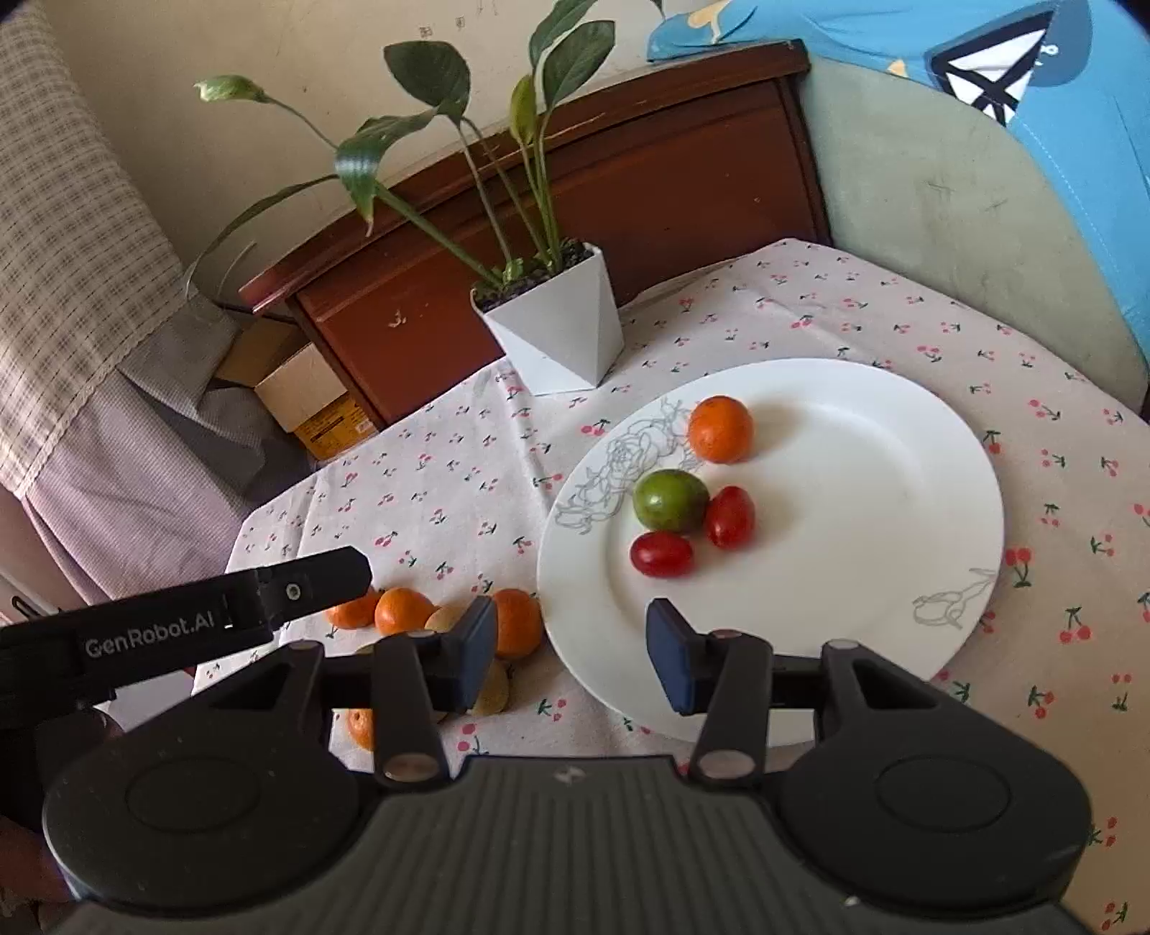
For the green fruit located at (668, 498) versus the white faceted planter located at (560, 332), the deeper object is the white faceted planter.
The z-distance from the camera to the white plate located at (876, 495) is 19.7 cm.
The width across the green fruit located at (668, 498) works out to 3.2 cm.
